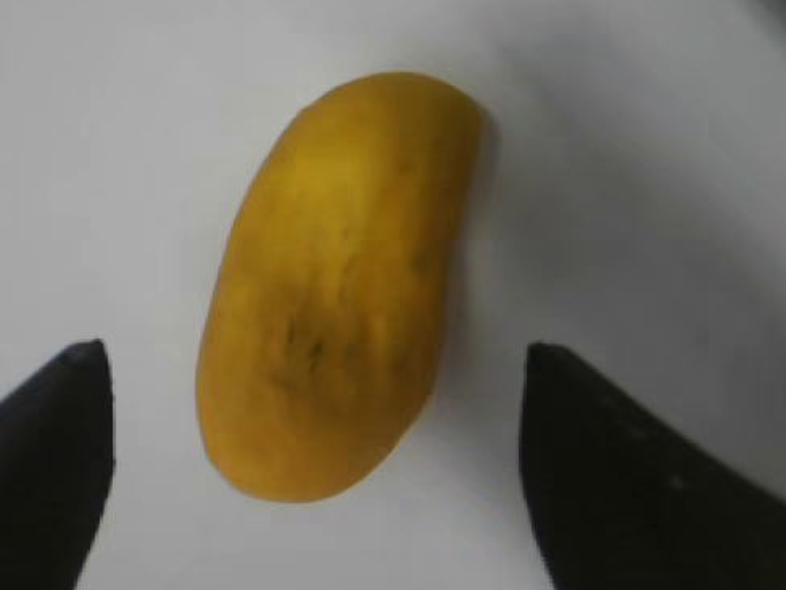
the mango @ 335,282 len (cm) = 11.6
